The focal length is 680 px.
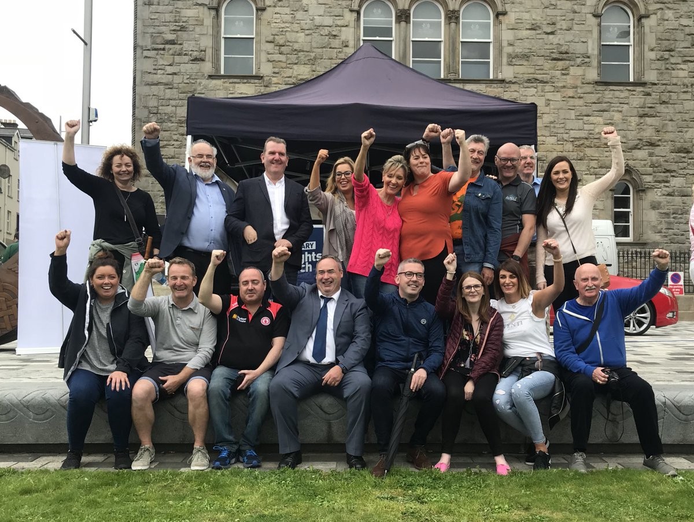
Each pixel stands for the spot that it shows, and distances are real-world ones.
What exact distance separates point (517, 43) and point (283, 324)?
15019 millimetres

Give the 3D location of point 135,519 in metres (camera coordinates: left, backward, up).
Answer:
(1.00, -3.23, -1.23)

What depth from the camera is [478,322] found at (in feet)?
14.7

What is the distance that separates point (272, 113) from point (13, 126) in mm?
41530

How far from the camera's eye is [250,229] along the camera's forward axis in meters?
4.93

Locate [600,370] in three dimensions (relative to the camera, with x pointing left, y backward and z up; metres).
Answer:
(-1.60, -4.32, -0.69)

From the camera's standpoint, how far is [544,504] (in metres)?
3.47

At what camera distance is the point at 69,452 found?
425 cm

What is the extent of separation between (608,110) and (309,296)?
15.4 m

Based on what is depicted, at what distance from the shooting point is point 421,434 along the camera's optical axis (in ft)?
14.2

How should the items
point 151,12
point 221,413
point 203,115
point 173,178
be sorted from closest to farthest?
point 221,413 → point 173,178 → point 203,115 → point 151,12

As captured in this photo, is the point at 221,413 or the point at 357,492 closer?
the point at 357,492

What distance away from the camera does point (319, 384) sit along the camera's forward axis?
177 inches

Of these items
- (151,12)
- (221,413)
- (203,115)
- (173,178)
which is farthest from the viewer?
(151,12)

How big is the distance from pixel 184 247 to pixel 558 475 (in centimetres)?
305

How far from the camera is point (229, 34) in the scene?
57.1ft

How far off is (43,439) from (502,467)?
117 inches

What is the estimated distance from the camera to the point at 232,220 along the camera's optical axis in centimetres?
504

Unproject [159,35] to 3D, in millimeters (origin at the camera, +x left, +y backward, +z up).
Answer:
(4690, -17016, 5637)

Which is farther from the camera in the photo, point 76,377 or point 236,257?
point 236,257

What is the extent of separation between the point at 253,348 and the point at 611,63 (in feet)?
53.9

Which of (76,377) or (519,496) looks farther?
(76,377)

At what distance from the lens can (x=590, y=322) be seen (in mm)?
4484
